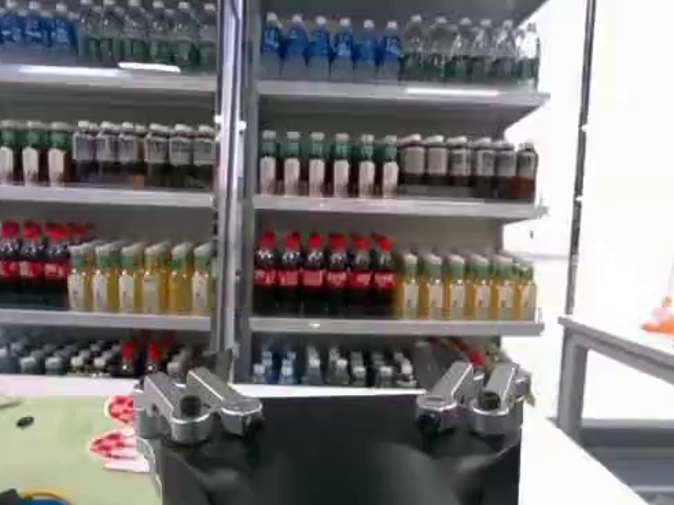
Operator: In this picture, how far from the camera is the spot at (552, 356)?
1) 15.89 meters
2) 7.85 meters
3) 3.88 meters
4) 1.92 meters
Robot: 4) 1.92 meters
Operator: In this picture, how far from the camera is the spot at (227, 88)?
1) 0.60 meters
2) 2.54 meters
3) 0.29 meters
4) 1.23 meters
Robot: 4) 1.23 meters
Operator: In this picture, how far from the camera is the spot at (87, 187)?
1) 0.88 meters
2) 1.31 meters
3) 1.94 meters
4) 2.89 meters
Robot: 2) 1.31 meters
Operator: In this picture, how far from the camera is the spot at (124, 443)?
1) 0.42 meters
2) 1.14 meters
3) 0.26 meters
4) 0.69 meters
Robot: 1) 0.42 meters
Operator: In this picture, how far from the camera is the spot at (40, 39)?
1) 5.00 meters
2) 2.06 meters
3) 1.32 meters
4) 3.21 meters
Robot: 3) 1.32 meters
Operator: In this picture, how far from the camera is the spot at (315, 238)?
1) 0.61 meters
2) 0.93 meters
3) 2.22 meters
4) 1.44 meters
Robot: 4) 1.44 meters
